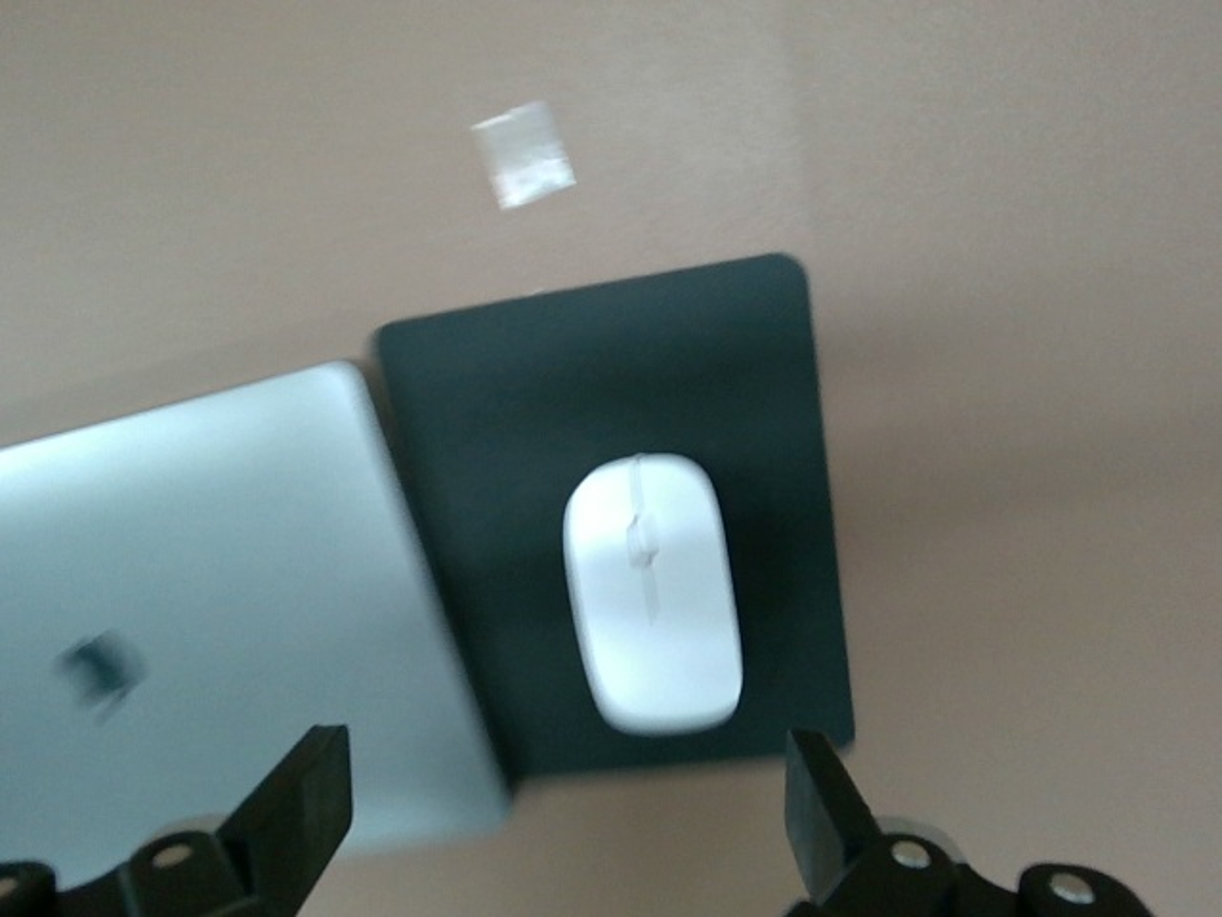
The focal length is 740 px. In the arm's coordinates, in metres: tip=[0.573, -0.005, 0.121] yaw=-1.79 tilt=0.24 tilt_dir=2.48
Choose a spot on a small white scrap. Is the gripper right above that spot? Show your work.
Small white scrap: pixel (520, 142)
Spot straight below the gripper: (622, 534)
Offset right in the picture ≈ -0.034 m
Offset up in the picture ≈ 0.140 m
Picture right, in the arm's axes = (cos(yaw), sin(yaw)) = (cos(-1.79), sin(-1.79)) = (-0.217, -0.976)
Picture up, in the arm's axes = (-sin(yaw), cos(yaw)) = (0.976, -0.217)
Move = offset right × picture right + offset up × picture up = -0.034 × (-0.217, -0.976) + 0.140 × (0.976, -0.217) = (0.144, 0.003) m
New position = tip + move = (0.573, -0.005) + (0.144, 0.003) = (0.717, -0.002) m
Length of the move = √(0.144² + 0.003²) = 0.144 m
Lined up (within 0.02 m)? 0.144 ≥ 0.02, so no
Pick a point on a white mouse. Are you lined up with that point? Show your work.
White mouse: pixel (652, 591)
Spot straight below the gripper: (622, 534)
Offset right in the picture ≈ 0.012 m
Offset up in the picture ≈ -0.021 m
Picture right, in the arm's axes = (cos(yaw), sin(yaw)) = (cos(-1.79), sin(-1.79)) = (-0.217, -0.976)
Picture up, in the arm's axes = (-sin(yaw), cos(yaw)) = (0.976, -0.217)
Move = offset right × picture right + offset up × picture up = 0.012 × (-0.217, -0.976) + (-0.021) × (0.976, -0.217) = (-0.023, -0.007) m
New position = tip + move = (0.573, -0.005) + (-0.023, -0.007) = (0.550, -0.012) m
Length of the move = √((-0.023)² + (-0.007)²) = 0.024 m
Lined up (within 0.02 m)? 0.024 ≥ 0.02, so no
